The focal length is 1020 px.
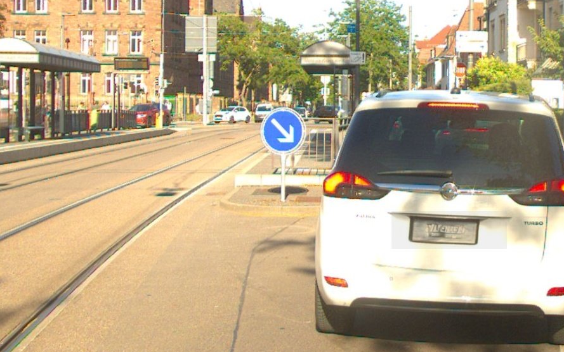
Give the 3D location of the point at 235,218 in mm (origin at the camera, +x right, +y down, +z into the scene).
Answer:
(-635, 555, 14632)

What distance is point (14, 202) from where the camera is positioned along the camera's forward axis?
16.9m

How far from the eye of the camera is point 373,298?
6.25 m

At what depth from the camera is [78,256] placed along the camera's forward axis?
10.9m

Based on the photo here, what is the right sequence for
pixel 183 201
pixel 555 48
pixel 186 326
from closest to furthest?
pixel 186 326 → pixel 183 201 → pixel 555 48

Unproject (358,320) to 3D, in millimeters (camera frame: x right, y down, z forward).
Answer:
(471, 847, 6336)

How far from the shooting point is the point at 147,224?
46.2 ft

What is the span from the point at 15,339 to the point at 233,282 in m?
2.38

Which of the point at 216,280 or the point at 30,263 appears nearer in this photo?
the point at 216,280

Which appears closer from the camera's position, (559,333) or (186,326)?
(559,333)

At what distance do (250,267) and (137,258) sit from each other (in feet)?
4.45

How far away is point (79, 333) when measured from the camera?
728 cm

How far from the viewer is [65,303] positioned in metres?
8.30

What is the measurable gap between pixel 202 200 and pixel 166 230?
399 centimetres

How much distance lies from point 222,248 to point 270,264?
4.23ft

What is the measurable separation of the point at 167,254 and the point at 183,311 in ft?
9.94

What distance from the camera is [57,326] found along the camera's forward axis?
7474 millimetres

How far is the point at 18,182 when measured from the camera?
69.4 feet

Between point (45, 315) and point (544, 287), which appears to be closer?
point (544, 287)

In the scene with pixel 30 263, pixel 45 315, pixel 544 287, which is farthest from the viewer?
pixel 30 263

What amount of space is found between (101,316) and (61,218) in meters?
6.85

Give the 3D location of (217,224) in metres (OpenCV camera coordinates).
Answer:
(-0.82, 0.59, 13.36)

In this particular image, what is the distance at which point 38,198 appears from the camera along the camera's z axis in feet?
57.5
